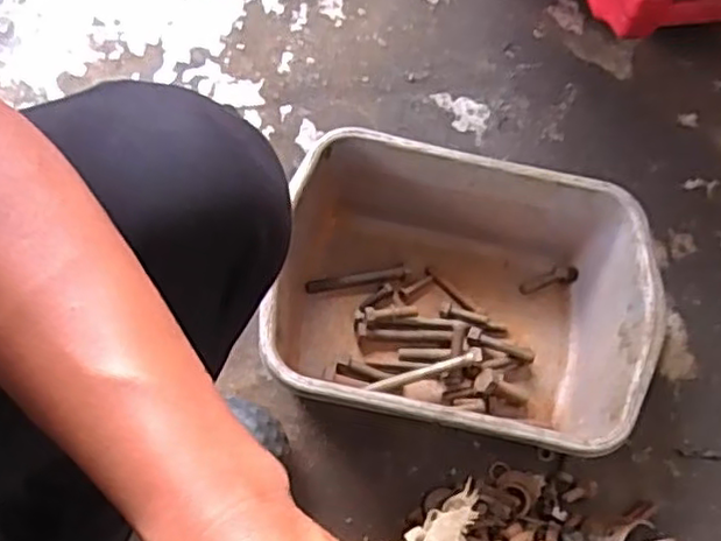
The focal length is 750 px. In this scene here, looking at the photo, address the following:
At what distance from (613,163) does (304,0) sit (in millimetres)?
397

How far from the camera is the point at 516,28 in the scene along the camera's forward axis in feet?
3.009

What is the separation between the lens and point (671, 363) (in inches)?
30.49

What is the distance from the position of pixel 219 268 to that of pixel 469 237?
49.7 cm

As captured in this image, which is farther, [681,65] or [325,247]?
[681,65]

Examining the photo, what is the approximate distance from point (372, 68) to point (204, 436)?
70.2 cm

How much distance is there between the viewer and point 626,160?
869 millimetres

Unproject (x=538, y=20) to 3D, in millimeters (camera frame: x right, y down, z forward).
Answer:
(204, -287, 927)

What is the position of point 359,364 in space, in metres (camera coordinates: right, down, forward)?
(-0.002, 0.093, 0.734)

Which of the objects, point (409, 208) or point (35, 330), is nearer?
point (35, 330)

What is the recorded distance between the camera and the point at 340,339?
74.4 centimetres

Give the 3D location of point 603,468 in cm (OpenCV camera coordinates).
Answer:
(23.2, 19.0, 72.2)

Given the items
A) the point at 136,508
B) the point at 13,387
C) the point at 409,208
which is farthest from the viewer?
the point at 409,208

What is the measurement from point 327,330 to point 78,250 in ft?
1.620

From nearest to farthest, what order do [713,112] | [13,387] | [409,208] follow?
1. [13,387]
2. [409,208]
3. [713,112]

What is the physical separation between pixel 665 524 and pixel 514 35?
1.830 ft

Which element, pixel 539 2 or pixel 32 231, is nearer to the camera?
pixel 32 231

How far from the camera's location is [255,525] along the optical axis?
8.94 inches

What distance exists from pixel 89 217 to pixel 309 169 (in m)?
0.449

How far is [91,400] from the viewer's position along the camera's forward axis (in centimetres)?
23.5

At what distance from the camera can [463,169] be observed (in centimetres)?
72.0

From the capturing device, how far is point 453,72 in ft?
2.948

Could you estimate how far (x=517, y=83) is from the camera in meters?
0.897
